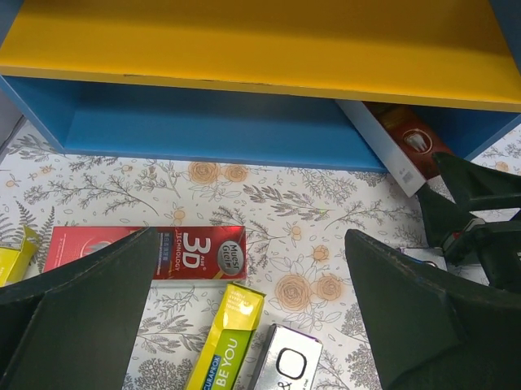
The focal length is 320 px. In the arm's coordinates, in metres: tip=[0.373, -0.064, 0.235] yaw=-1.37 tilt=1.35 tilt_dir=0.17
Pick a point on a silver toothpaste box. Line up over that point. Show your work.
Silver toothpaste box: at (290, 353)
Where the gripper would land: (233, 300)
Gap right in the picture ≈ 0.051 m
Gap up in the picture ≈ -0.046 m
Picture right, in the arm's axes = (cos(yaw), sin(yaw)) = (cos(-1.37), sin(-1.37)) = (0.199, -0.980)
Picture up, in the arm's axes = (-sin(yaw), cos(yaw)) = (0.980, 0.199)
Move = gap right · picture right + gap up · picture up = 0.051 · (0.199, -0.980) + (-0.046) · (0.980, 0.199) = (-0.035, -0.059) m
New position = tip + move = (0.373, -0.064) + (-0.035, -0.059) = (0.338, -0.123) m
Distance to move = √((-0.035)² + (-0.059)²) = 0.069 m
Lined up before the move (within 0.02 m)? 0.069 ≥ 0.02, so no
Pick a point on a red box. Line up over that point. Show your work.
Red box: at (194, 252)
Where the gripper would land: (233, 300)
Gap right in the picture ≈ -0.042 m
Gap up in the picture ≈ 0.045 m
Picture right, in the arm's axes = (cos(yaw), sin(yaw)) = (cos(-1.37), sin(-1.37)) = (0.199, -0.980)
Picture up, in the arm's axes = (-sin(yaw), cos(yaw)) = (0.980, 0.199)
Move = gap right · picture right + gap up · picture up = -0.042 · (0.199, -0.980) + 0.045 · (0.980, 0.199) = (0.036, 0.050) m
New position = tip + move = (0.373, -0.064) + (0.036, 0.050) = (0.409, -0.014) m
Distance to move = √(0.036² + 0.050²) = 0.062 m
Lined up before the move (within 0.02 m)? 0.062 ≥ 0.02, so no
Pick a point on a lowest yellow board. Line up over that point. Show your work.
Lowest yellow board: at (433, 53)
Where the gripper would land: (233, 300)
Gap right in the picture ≈ 0.185 m
Gap up in the picture ≈ 0.220 m
Picture right, in the arm's axes = (cos(yaw), sin(yaw)) = (cos(-1.37), sin(-1.37)) = (0.199, -0.980)
Picture up, in the arm's axes = (-sin(yaw), cos(yaw)) = (0.980, 0.199)
Move = gap right · picture right + gap up · picture up = 0.185 · (0.199, -0.980) + 0.220 · (0.980, 0.199) = (0.252, -0.138) m
New position = tip + move = (0.373, -0.064) + (0.252, -0.138) = (0.625, -0.202) m
Distance to move = √(0.252² + (-0.138)²) = 0.287 m
Lined up before the move (within 0.02 m)? 0.287 ≥ 0.02, so no
